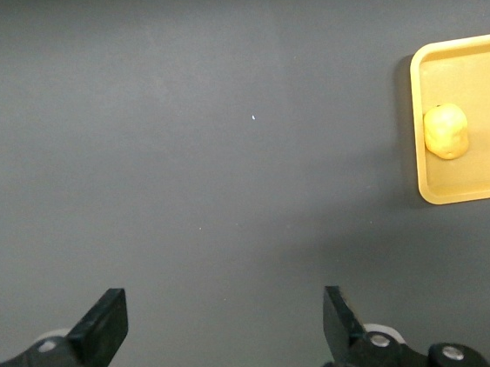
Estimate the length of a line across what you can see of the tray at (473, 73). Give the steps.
Physical size ~ 26.2 cm
Edges: (465, 38), (475, 199)
Apparent size = sqrt((475 - 465)**2 + (199 - 38)**2) = 161 px
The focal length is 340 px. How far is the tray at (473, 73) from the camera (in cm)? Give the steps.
Depth = focal length * physical size / apparent size = 340 * 26.2 / 161 = 55.3 cm
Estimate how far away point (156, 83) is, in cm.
57.8
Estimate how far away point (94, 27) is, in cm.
56.7
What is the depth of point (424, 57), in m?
0.538
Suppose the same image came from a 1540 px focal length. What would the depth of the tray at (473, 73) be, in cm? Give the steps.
Depth = focal length * physical size / apparent size = 1540 * 26.2 / 161 = 250.6 cm
